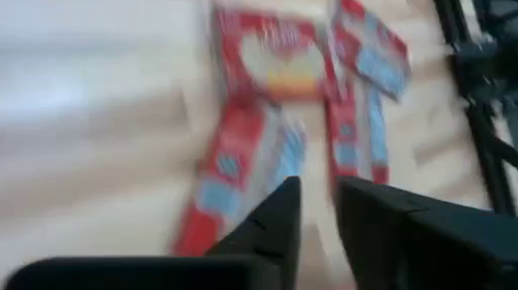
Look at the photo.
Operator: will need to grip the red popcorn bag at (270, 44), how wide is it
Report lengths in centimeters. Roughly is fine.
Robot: 10 centimeters.
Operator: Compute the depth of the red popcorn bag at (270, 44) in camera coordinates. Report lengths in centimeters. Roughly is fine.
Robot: 39 centimeters.
